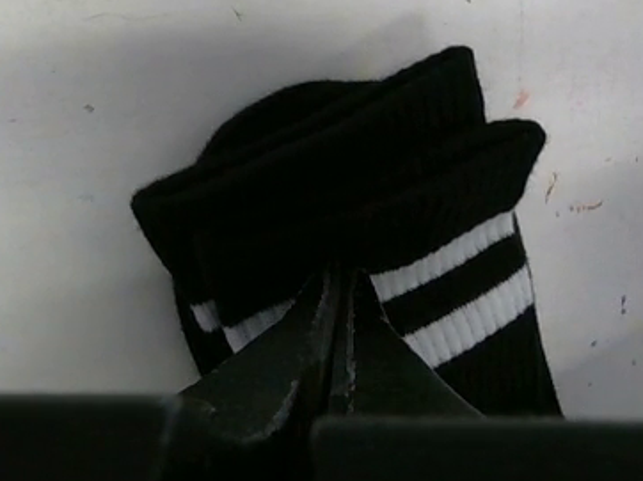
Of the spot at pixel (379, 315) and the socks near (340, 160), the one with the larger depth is the socks near (340, 160).
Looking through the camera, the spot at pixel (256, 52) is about 146mm away.
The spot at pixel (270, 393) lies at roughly 83mm from the camera.
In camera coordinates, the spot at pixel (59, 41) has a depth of 129mm.
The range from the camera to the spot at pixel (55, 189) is 135mm.
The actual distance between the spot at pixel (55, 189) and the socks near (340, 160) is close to 57mm.
